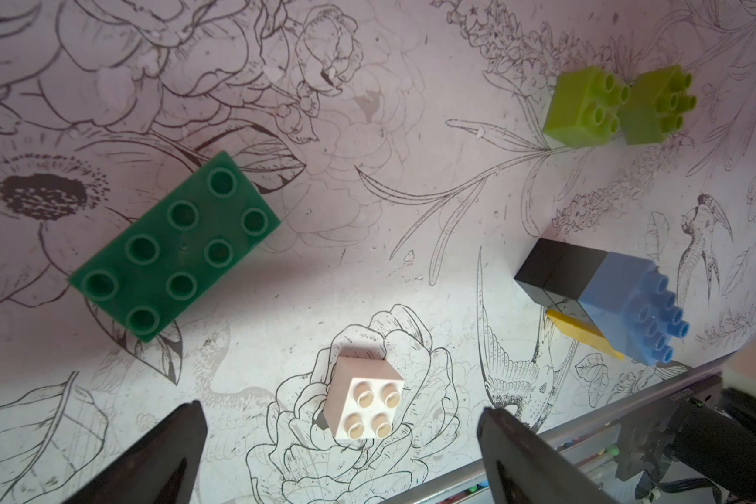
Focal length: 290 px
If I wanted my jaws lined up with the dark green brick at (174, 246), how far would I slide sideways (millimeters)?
57 mm to the left
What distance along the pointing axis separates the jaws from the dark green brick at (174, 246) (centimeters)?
2.7 cm
